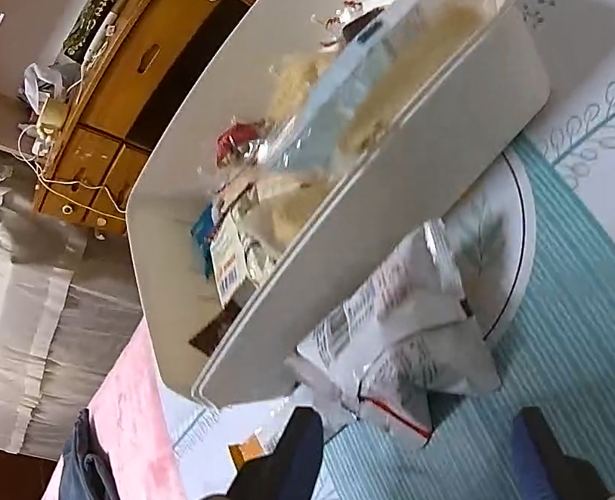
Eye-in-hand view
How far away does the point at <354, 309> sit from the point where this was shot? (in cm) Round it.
23cm.

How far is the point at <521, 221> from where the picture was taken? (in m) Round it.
0.24m.

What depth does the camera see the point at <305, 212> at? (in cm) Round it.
28cm.

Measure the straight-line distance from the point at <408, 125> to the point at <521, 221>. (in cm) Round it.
9cm.

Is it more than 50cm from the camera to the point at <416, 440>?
No.

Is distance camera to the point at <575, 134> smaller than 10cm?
No.

